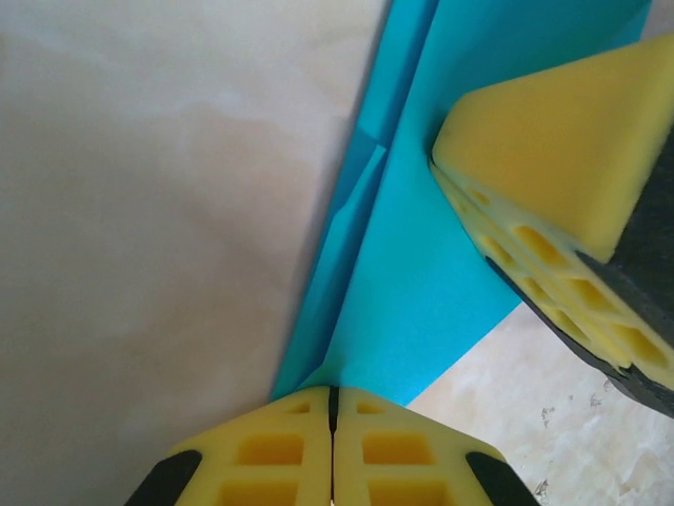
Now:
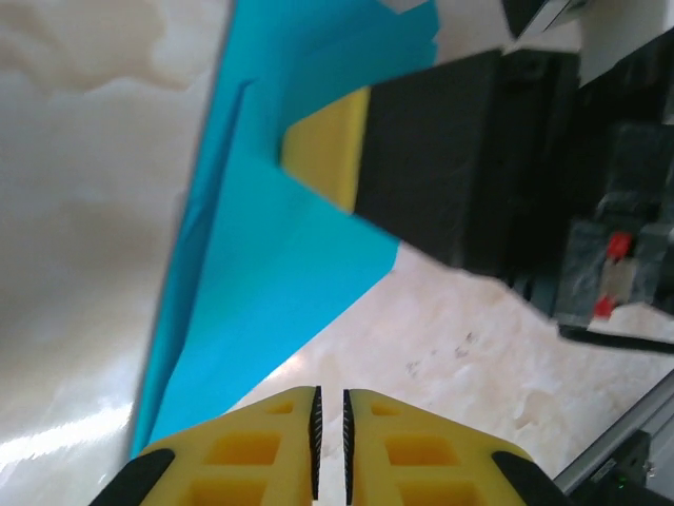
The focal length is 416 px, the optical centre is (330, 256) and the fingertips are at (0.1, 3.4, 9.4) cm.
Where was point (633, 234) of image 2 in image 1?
out of view
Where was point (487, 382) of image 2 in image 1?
[609, 437]
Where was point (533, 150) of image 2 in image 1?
out of view
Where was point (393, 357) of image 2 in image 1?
[532, 399]
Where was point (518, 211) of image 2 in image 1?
out of view
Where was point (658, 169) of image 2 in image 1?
out of view
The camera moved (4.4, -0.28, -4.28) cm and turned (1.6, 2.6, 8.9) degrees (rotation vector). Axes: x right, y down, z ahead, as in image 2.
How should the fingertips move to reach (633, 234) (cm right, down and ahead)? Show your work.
In image 1: out of view, so can't triangulate
Depth by eye ≈ 8.8 cm
Right of the camera = (x - centre x) × depth / focal length = (633 - 330) × 8.8 / 416 = 6.4 cm
Down from the camera = (y - centre y) × depth / focal length = (234 - 256) × 8.8 / 416 = -0.5 cm
From the fingertips = (right, down, depth) - fingertips = (6.4, -0.5, 8.8) - (0.1, 3.4, 9.4) = (6.3, -3.9, -0.6) cm
Between the fingers? no
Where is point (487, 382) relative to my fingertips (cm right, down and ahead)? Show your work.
In image 1: (609, 437)
Lens distortion: small
Without the rotation = (609, 437) rotated by (-1.6, -2.6, -8.9) degrees = (610, 402)
Disparity in x = 610 - 487 = 123 px
Pixels from centre = 610 - 330 = 280 px
Depth = (focal length × move right - pixels from centre × move ahead) / disparity = (416 × 4.4 - 280 × (-4.28)) / 123 = (1830.4 - (-1198.4)) / 123 = 3028.8 / 123 = 24.6 cm
Right of the camera = (x - centre x) × depth / focal length = (487 - 330) × 24.6 / 416 = 9.3 cm
Down from the camera = (y - centre y) × depth / focal length = (382 - 256) × 24.6 / 416 = 7.5 cm
From the fingertips = (right, down, depth) - fingertips = (9.3, 7.5, 24.6) - (0.1, 3.4, 9.4) = (9.2, 4.1, 15.2) cm
Between the fingers? no
